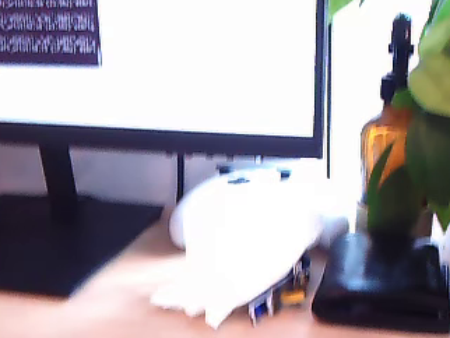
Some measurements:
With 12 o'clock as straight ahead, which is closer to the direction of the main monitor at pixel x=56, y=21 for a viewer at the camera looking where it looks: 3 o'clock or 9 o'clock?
9 o'clock
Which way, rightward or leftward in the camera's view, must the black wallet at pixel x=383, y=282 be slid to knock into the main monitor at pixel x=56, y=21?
Leftward
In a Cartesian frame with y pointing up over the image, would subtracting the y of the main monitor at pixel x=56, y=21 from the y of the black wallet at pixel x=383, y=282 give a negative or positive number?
Negative
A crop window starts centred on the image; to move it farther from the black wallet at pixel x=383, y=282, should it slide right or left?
Left
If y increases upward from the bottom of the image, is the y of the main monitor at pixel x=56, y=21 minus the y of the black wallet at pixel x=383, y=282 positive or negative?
Positive
